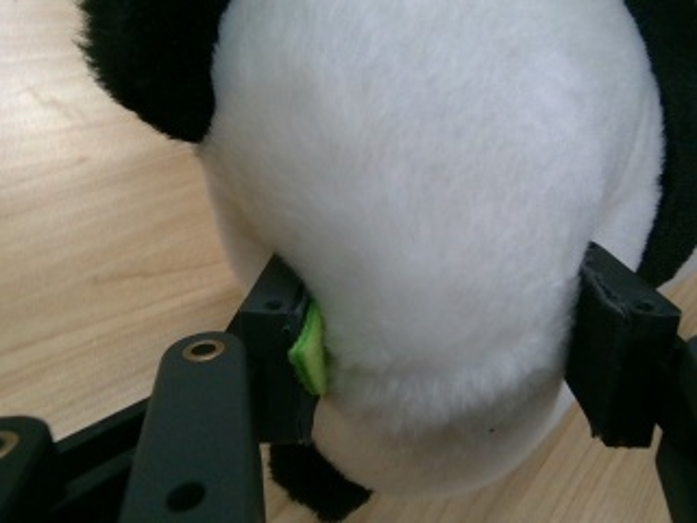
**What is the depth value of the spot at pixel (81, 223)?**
Its depth is about 18.4cm.

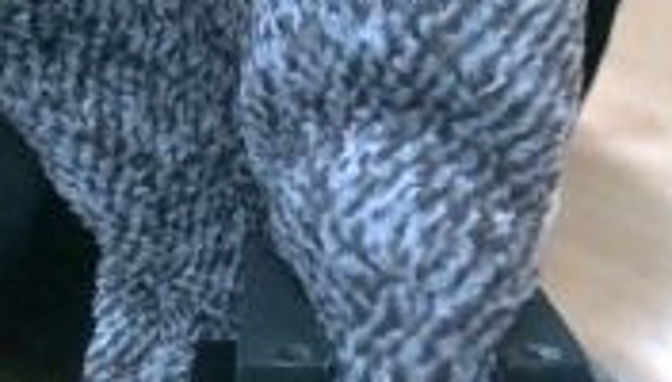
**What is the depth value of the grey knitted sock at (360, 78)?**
Its depth is about 8.2cm.

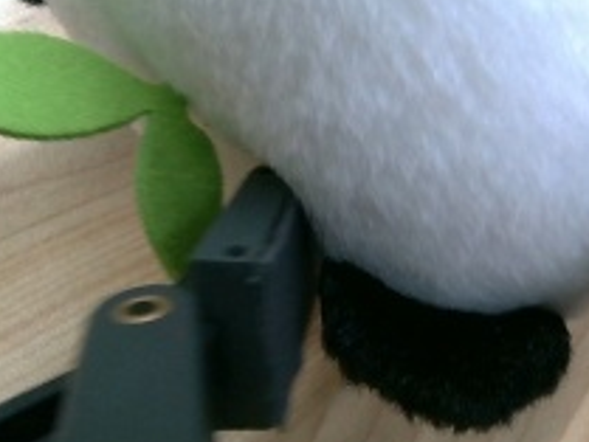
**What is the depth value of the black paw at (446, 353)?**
Its depth is about 8.6cm.

